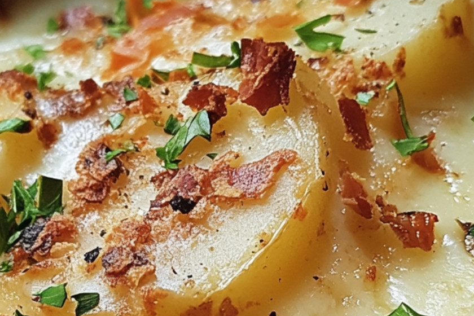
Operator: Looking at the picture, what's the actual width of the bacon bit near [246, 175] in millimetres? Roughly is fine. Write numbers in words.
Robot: Eight millimetres.
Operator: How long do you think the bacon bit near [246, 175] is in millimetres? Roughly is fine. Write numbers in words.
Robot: Fifteen millimetres.
